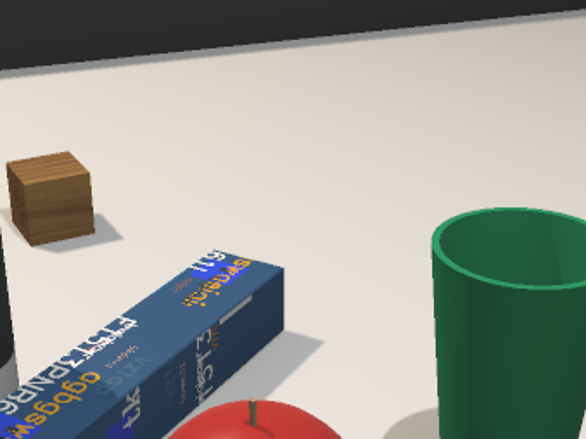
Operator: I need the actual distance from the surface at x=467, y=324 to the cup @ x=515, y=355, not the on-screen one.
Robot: roughly 0.020 meters
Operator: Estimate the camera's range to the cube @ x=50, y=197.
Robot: The cube @ x=50, y=197 sits about 0.682 meters away.
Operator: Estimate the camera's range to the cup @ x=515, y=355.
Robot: The cup @ x=515, y=355 sits about 0.413 meters away.
